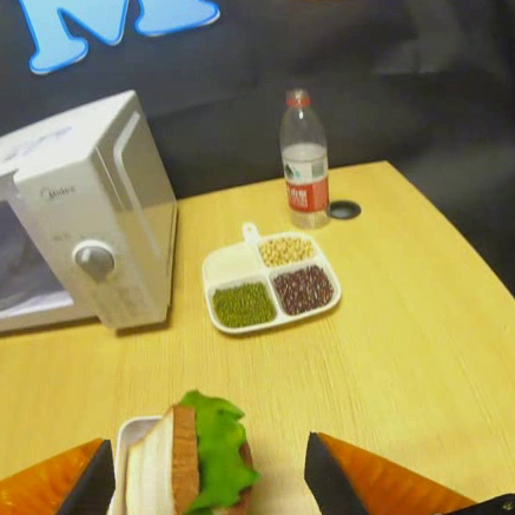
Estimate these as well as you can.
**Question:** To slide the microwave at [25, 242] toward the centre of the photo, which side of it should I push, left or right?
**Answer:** left

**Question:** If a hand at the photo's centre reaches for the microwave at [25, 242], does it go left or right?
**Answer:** left

